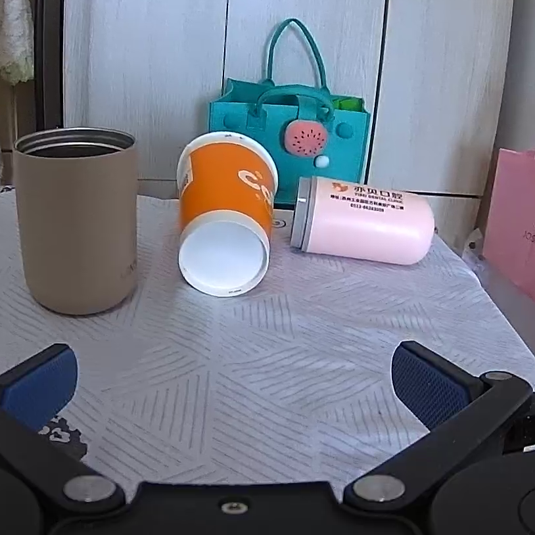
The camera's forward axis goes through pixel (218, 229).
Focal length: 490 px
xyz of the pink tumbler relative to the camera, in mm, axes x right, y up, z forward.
(98, 13, 358)

